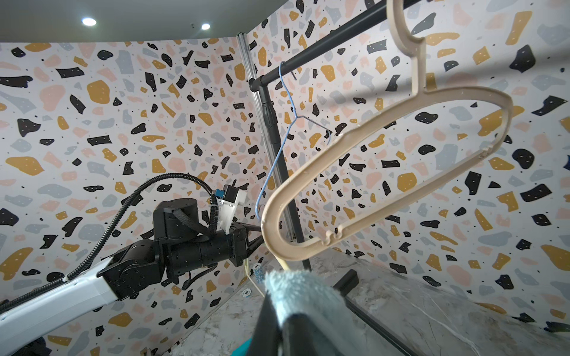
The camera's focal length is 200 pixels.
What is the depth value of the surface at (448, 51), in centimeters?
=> 45.5 cm
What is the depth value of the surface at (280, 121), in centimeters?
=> 89.1 cm
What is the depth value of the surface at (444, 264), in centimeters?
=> 61.2 cm
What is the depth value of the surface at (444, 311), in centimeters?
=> 56.8 cm
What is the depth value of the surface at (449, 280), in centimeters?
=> 61.7 cm
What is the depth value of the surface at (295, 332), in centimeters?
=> 6.4 cm
